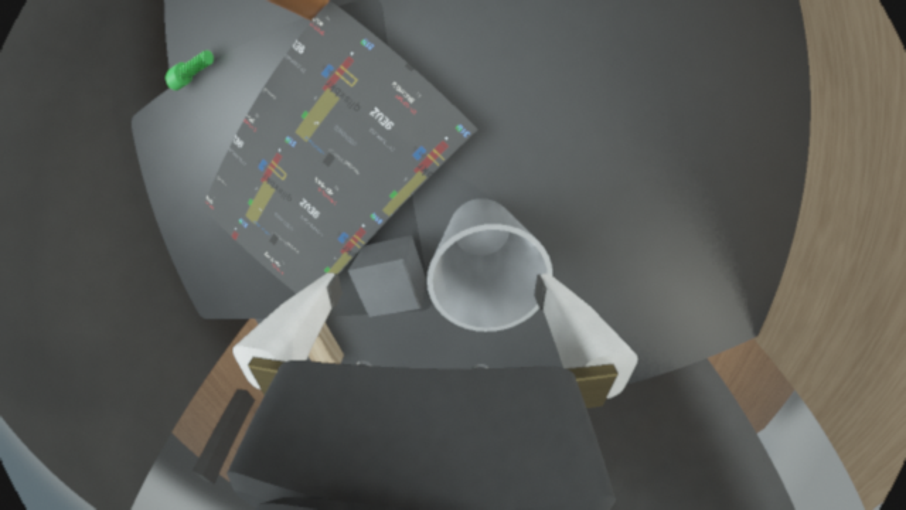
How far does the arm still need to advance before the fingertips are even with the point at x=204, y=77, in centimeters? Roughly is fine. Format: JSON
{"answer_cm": 11}

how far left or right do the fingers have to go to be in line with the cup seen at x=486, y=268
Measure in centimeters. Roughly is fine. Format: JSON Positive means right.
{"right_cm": 3}

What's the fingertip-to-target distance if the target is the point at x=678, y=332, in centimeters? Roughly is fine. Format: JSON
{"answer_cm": 35}

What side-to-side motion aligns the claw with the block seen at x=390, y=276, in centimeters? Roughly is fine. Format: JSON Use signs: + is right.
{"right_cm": -4}

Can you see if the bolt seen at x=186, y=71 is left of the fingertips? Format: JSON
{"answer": true}

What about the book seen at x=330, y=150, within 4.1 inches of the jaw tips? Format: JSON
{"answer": false}

